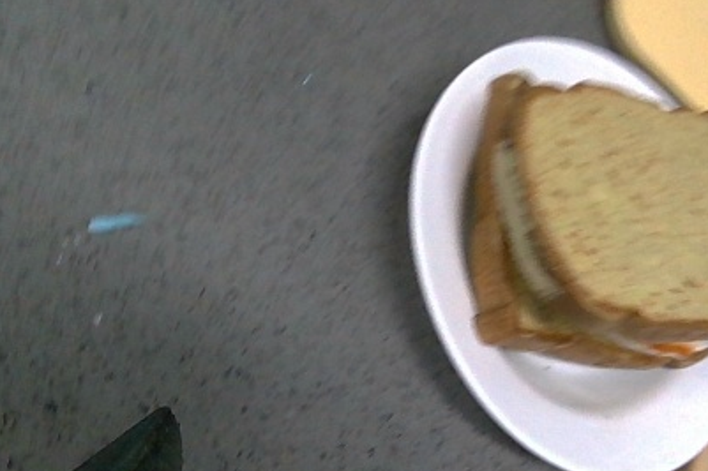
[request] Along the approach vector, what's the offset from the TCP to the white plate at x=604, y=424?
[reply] 0.155 metres
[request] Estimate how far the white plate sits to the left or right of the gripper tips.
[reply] 0.074 metres to the right
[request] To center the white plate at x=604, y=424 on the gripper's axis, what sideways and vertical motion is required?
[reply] 0.074 metres to the right and 0.124 metres down
